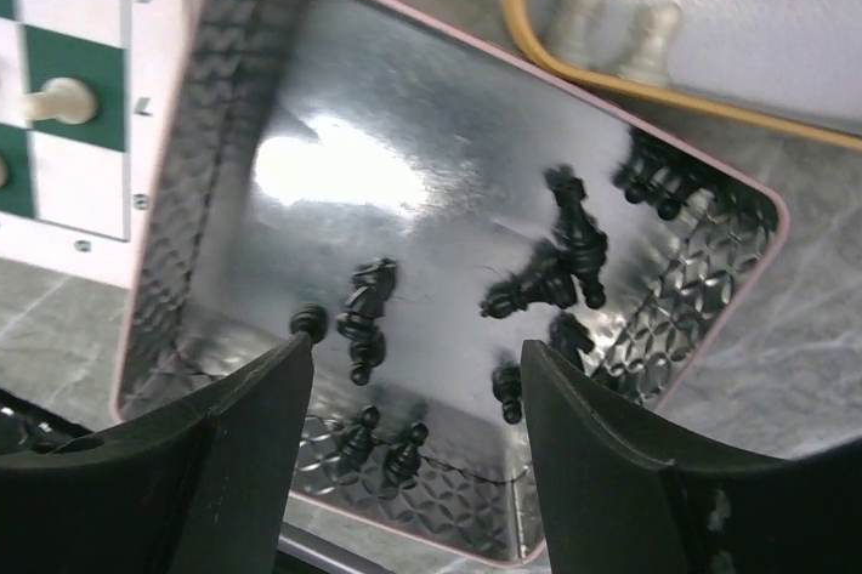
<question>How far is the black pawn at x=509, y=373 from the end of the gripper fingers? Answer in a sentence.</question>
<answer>From the end effector fingertips to the black pawn at x=509, y=373 it is 8.8 centimeters.</answer>
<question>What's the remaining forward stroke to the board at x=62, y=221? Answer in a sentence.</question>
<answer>To be level with the board, the gripper must still advance 7.1 centimeters.</answer>
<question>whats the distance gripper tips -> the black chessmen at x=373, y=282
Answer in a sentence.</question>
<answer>Right now, the black chessmen at x=373, y=282 is 6.0 centimeters from the gripper tips.</answer>
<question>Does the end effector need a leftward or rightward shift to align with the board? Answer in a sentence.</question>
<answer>To reach the board, the hand has to go left.</answer>
